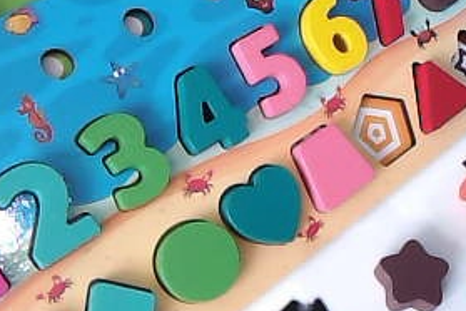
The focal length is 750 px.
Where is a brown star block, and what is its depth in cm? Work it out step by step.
Position in the image: (411, 275)
Edge pixels: (397, 255), (433, 309)
Size in the image = √((433 − 397)² + (309 − 255)²) = 65 px
Real size ≈ 3.0 cm
Distance from the camera = focal length × real size / size in the image = 750 × 3.0 / 65 = 34.6 cm
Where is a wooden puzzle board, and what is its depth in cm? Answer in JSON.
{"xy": [89, 29], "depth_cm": 31.2}
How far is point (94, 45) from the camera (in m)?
0.312
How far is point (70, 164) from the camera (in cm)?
30.0
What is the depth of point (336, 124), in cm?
36.0
